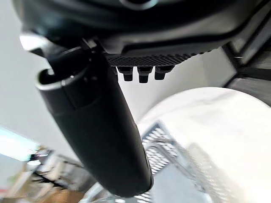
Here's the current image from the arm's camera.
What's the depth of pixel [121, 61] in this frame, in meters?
0.078

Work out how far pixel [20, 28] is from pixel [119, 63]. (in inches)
29.1

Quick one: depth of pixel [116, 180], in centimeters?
6.5

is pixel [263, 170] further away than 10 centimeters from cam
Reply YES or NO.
YES.

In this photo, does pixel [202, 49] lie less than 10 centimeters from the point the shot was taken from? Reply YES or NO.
YES.

